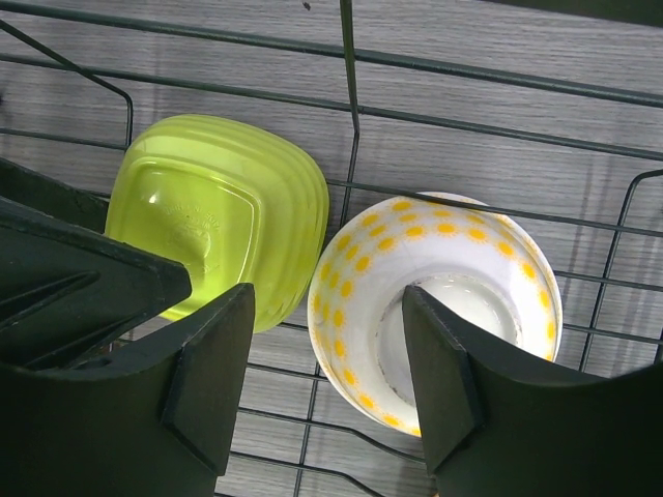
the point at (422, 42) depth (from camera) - 0.213 metres.
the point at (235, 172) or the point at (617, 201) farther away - The point at (617, 201).
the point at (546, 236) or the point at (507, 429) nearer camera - The point at (507, 429).
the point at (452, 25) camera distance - 0.211 metres.
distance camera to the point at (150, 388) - 0.066 metres.
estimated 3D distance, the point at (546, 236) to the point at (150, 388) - 0.212 metres.
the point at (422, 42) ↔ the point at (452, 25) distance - 0.018 metres.
